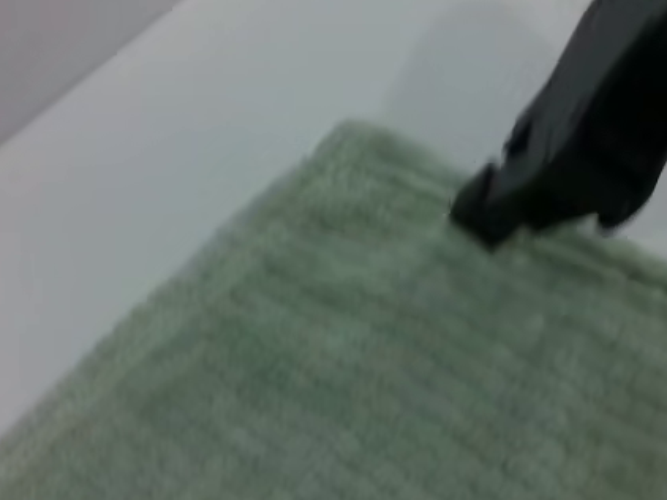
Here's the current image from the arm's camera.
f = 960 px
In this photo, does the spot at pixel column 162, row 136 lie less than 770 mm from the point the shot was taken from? yes
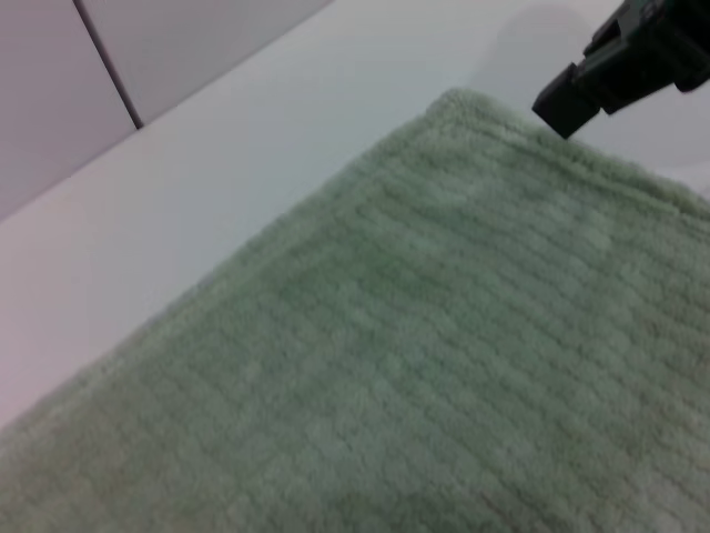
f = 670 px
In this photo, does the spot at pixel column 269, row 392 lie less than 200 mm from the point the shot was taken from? no
